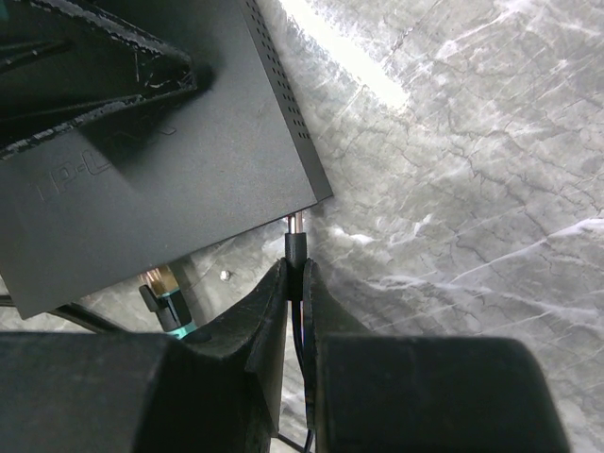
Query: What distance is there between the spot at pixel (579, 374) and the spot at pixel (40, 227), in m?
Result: It's about 0.223 meters.
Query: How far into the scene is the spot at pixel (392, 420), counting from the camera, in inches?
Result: It's 1.2 inches away.
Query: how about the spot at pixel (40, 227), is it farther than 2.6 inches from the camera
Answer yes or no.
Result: Yes
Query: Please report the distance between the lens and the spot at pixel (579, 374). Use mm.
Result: About 136 millimeters from the camera.
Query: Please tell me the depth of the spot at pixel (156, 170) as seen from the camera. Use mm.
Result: 138 millimeters or so.
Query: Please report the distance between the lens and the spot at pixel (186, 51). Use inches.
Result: 5.0 inches or so.
